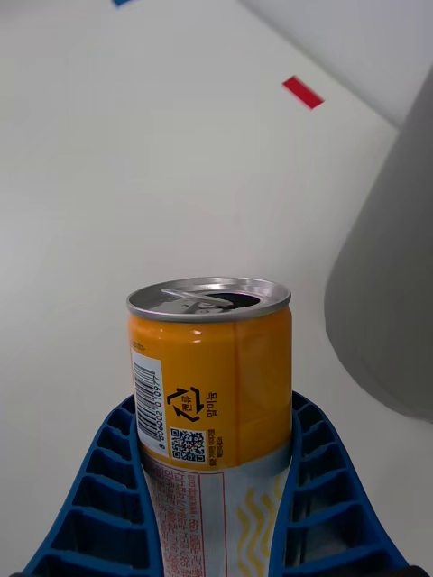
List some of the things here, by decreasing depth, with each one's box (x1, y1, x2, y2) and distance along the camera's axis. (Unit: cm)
1. red tape piece: [282, 76, 324, 109]; 36.7 cm
2. gray cylindrical container: [325, 70, 433, 421]; 28.2 cm

